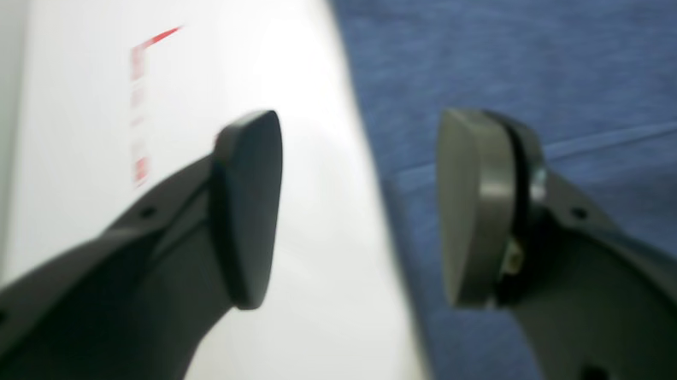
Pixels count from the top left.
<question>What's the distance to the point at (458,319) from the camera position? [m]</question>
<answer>0.215 m</answer>
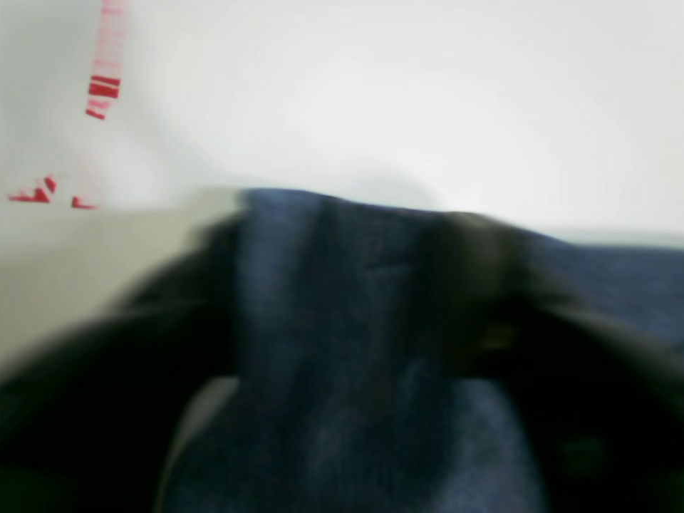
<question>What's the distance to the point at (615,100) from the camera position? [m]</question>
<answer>0.117 m</answer>
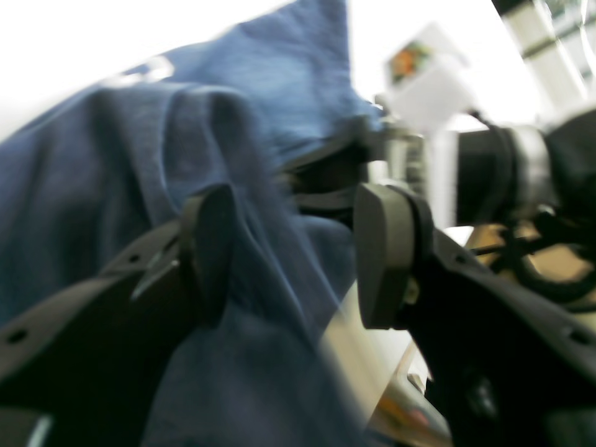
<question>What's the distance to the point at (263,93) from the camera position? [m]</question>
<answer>0.236 m</answer>
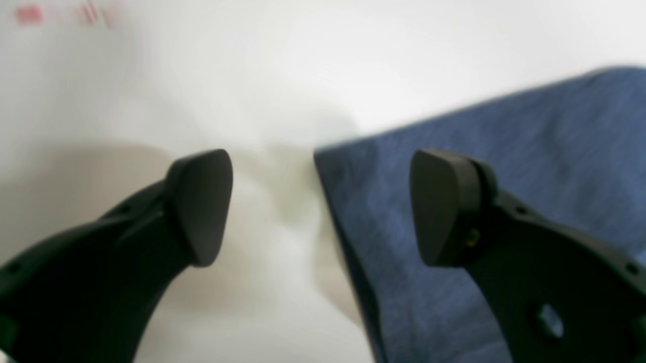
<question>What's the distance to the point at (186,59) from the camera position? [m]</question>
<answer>0.143 m</answer>
